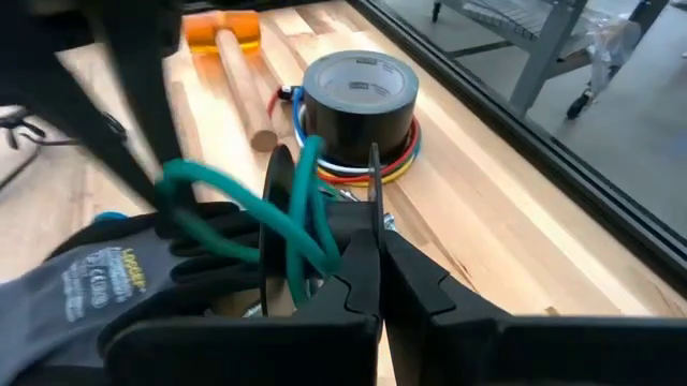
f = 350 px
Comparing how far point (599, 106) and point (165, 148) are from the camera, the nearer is point (165, 148).
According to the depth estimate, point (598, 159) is 152.1 cm from the camera.
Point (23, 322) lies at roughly 20.4 cm from the camera.
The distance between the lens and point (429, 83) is 44.7 cm.
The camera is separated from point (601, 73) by 130.8 cm.
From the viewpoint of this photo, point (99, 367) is 19.0 cm away.
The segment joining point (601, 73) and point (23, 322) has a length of 169.7 cm.
